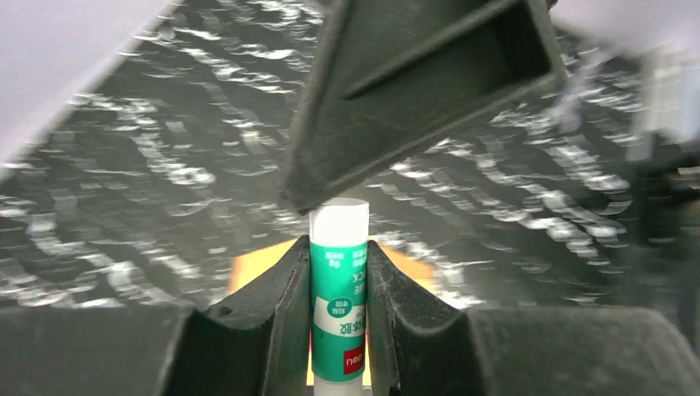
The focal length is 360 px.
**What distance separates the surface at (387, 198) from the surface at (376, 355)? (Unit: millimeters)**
362 mm

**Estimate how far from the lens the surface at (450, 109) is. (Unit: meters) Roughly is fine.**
0.10 m

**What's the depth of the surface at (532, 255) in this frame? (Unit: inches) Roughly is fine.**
17 in

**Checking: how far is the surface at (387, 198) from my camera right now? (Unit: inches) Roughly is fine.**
18 in

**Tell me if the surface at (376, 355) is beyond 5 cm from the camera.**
yes

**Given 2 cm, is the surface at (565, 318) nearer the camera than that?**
no

